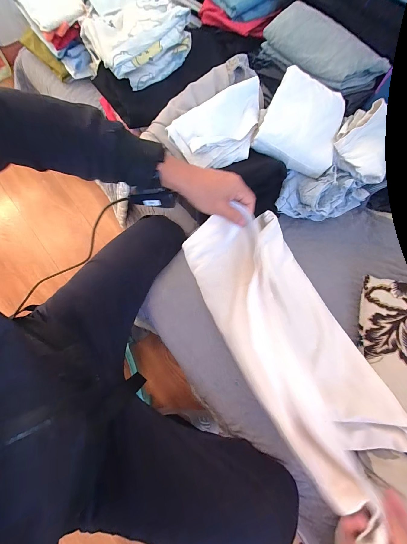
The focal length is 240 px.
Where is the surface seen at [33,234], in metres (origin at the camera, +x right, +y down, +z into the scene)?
(-0.734, -0.163, 1.028)

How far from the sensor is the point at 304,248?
55.0 centimetres

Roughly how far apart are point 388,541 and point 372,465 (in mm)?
172

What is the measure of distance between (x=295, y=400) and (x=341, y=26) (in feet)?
2.402

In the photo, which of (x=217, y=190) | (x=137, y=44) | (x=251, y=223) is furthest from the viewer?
(x=137, y=44)

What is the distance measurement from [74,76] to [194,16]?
0.373 metres

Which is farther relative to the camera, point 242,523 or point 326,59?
point 326,59

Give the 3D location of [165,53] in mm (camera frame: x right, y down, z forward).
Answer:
(-77, -440, 480)

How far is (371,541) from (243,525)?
7.79 inches

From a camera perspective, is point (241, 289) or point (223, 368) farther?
point (223, 368)

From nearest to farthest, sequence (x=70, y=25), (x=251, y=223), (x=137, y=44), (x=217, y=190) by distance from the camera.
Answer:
(x=217, y=190) < (x=251, y=223) < (x=137, y=44) < (x=70, y=25)

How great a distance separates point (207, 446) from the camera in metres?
0.411

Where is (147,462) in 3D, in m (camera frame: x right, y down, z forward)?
(-0.092, 0.311, 0.389)

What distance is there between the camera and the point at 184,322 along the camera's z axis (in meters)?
0.496

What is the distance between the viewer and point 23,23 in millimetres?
1249

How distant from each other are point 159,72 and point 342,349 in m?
0.669

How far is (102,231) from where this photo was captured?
1.048m

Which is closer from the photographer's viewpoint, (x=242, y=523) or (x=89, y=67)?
(x=242, y=523)

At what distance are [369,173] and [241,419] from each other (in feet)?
1.750

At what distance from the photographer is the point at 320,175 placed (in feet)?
1.697

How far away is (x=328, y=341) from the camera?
0.458 m

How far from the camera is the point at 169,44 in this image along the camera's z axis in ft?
1.556

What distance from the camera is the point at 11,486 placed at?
18.8 centimetres
